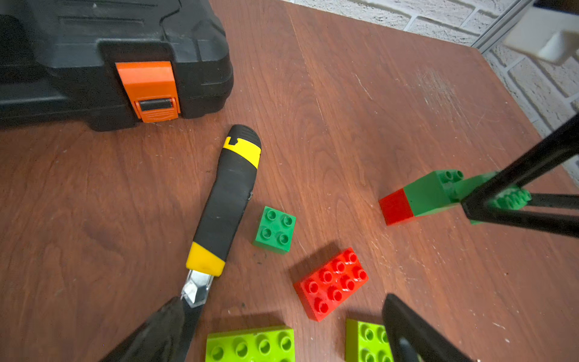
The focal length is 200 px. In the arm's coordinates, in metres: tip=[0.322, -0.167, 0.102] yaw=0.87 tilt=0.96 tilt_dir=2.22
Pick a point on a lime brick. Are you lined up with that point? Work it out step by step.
Lime brick: at (251, 344)
Spot straight below the gripper: (254, 297)
Gap right in the image ≈ -0.004 m
Gap up in the image ≈ -0.027 m
Image right, in the arm's axes = (cos(yaw), sin(yaw)) = (cos(0.87), sin(0.87)) = (0.645, 0.764)
Image up, in the arm's axes = (-sin(yaw), cos(yaw)) = (-0.764, 0.645)
Move = gap right × image right + gap up × image up = -0.004 × (0.645, 0.764) + (-0.027) × (-0.764, 0.645) = (0.018, -0.020) m
Goal = tip + move = (0.322, -0.167) + (0.018, -0.020) = (0.340, -0.187) m
Length of the move = √(0.018² + (-0.020)²) = 0.027 m
Lined up (within 0.02 m)? 0.027 ≥ 0.02, so no
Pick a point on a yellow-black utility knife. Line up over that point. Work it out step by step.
Yellow-black utility knife: at (225, 201)
Spot straight below the gripper: (254, 297)
Gap right in the image ≈ -0.034 m
Gap up in the image ≈ 0.072 m
Image right, in the arm's axes = (cos(yaw), sin(yaw)) = (cos(0.87), sin(0.87)) = (0.645, 0.764)
Image up, in the arm's axes = (-sin(yaw), cos(yaw)) = (-0.764, 0.645)
Move = gap right × image right + gap up × image up = -0.034 × (0.645, 0.764) + 0.072 × (-0.764, 0.645) = (-0.077, 0.020) m
Goal = tip + move = (0.322, -0.167) + (-0.077, 0.020) = (0.245, -0.147) m
Length of the move = √((-0.077)² + 0.020²) = 0.080 m
Lined up before the move (within 0.02 m)? 0.080 ≥ 0.02, so no
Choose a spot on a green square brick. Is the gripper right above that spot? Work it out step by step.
Green square brick: at (275, 228)
Spot straight below the gripper: (254, 297)
Gap right in the image ≈ 0.012 m
Gap up in the image ≈ 0.052 m
Image right, in the arm's axes = (cos(yaw), sin(yaw)) = (cos(0.87), sin(0.87)) = (0.645, 0.764)
Image up, in the arm's axes = (-sin(yaw), cos(yaw)) = (-0.764, 0.645)
Move = gap right × image right + gap up × image up = 0.012 × (0.645, 0.764) + 0.052 × (-0.764, 0.645) = (-0.032, 0.043) m
Goal = tip + move = (0.322, -0.167) + (-0.032, 0.043) = (0.290, -0.124) m
Length of the move = √((-0.032)² + 0.043²) = 0.054 m
Lined up (within 0.02 m)? 0.054 ≥ 0.02, so no
